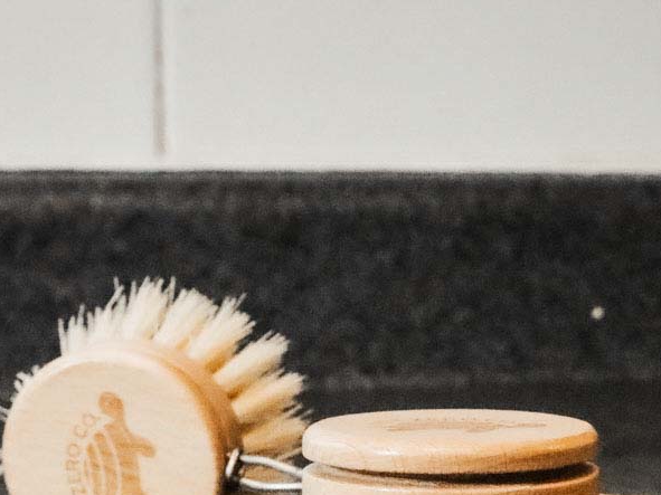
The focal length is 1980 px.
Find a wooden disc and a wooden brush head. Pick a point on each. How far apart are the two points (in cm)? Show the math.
Wooden disc: pixel (450, 443), depth ≈ 32.7 cm
Wooden brush head: pixel (450, 487), depth ≈ 32.8 cm
Offset in the image plane ≈ 0.7 cm
Depth offset = 32.8 - 32.7 = 0.1 cm
Total distance = sqrt(offset in the image plane^2 + depth offset^2) = sqrt(0.7^2 + 0.1^2) = 0.7 cm
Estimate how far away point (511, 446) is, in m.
0.327
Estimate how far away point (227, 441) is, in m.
0.424
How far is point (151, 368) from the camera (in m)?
0.416
